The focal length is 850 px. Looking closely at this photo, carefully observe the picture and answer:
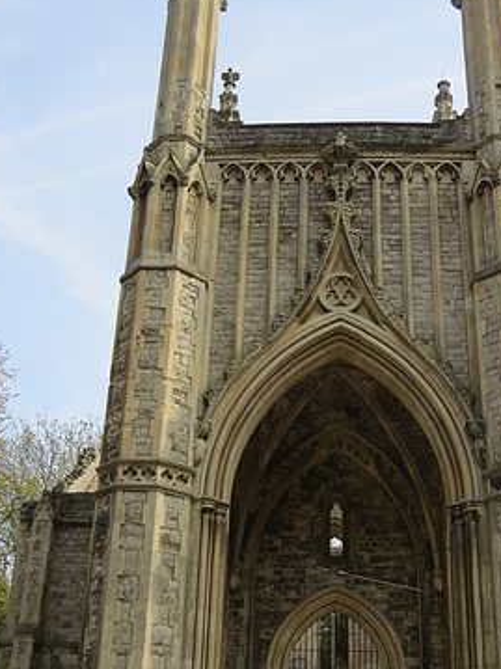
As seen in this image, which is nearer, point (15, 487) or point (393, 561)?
point (393, 561)

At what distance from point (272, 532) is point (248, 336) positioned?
5640 millimetres

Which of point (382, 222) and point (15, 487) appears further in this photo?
point (15, 487)

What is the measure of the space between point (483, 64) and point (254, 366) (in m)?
6.42

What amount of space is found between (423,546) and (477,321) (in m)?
5.92

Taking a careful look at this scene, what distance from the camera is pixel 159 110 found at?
1452 cm

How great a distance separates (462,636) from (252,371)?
4.91 meters

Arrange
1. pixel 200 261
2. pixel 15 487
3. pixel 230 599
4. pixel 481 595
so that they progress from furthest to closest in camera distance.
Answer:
pixel 15 487, pixel 230 599, pixel 200 261, pixel 481 595

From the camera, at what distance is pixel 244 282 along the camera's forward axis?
13669 millimetres

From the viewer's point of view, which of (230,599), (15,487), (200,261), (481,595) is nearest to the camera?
(481,595)

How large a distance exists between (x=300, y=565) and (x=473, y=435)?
251 inches

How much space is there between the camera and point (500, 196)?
1302 centimetres

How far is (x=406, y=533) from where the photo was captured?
17.0 m

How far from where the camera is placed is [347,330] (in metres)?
13.2

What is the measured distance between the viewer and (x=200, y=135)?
571 inches

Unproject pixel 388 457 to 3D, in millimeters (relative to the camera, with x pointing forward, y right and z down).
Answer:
(17207, 2835, 2526)

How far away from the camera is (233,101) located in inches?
849

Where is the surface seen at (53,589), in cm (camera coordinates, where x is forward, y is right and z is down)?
(1525, -356, 460)

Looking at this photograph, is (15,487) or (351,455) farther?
(15,487)

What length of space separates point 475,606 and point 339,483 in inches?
263

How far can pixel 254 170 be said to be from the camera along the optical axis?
47.8 feet

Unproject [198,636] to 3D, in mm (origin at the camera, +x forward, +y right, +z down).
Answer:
(11323, -712, 4097)

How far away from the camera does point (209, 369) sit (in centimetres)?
1301
